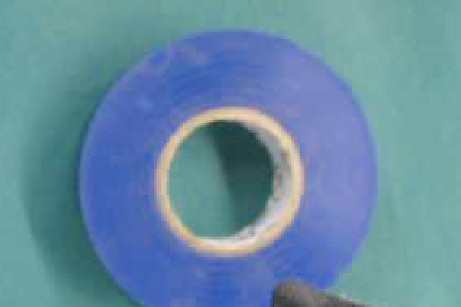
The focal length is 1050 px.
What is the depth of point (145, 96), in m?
0.258
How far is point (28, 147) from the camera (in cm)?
27.8
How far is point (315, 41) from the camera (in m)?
0.279
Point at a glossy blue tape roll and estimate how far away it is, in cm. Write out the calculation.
Position in the image: (252, 78)
Edge pixels: (99, 256), (355, 98)
Span in the image = sqrt((355 - 99)^2 + (256 - 98)^2) = 301 px
Actual span: about 7.4 cm
Distance from the camera = focal length * actual span / span in the image = 1050 * 7.4 / 301 = 25.8 cm
